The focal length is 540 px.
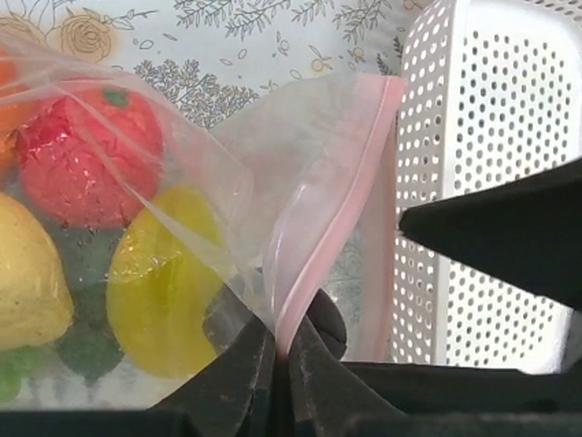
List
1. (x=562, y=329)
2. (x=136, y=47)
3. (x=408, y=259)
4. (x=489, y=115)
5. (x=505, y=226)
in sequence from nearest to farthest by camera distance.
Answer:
(x=505, y=226) → (x=136, y=47) → (x=408, y=259) → (x=489, y=115) → (x=562, y=329)

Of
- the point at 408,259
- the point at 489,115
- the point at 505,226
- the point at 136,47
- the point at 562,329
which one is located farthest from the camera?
the point at 562,329

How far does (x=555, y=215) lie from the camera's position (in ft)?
0.654

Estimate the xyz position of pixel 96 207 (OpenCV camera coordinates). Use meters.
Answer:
(-0.091, -0.005, 0.250)

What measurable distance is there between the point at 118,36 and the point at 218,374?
0.894ft

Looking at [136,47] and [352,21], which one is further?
[352,21]

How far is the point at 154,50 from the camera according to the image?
1.061 ft

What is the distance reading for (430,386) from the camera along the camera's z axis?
14.0cm

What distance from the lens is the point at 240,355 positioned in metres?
0.102

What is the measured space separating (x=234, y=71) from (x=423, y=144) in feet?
0.416

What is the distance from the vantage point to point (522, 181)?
8.07 inches

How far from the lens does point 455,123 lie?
12.20 inches

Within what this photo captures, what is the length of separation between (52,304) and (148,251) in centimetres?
4.8

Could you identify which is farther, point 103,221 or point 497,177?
point 497,177

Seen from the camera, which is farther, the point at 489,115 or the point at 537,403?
the point at 489,115

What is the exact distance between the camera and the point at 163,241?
0.255 metres

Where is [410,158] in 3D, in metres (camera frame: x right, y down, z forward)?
(0.079, -0.039, 0.359)

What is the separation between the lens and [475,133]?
16.68 inches

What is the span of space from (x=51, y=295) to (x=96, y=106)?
91 mm

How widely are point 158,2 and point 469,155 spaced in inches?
9.87

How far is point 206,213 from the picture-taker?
262mm

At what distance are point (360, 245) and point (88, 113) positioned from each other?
213 mm

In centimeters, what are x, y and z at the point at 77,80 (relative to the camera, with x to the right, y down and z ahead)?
(-11.1, -7.2, 28.3)
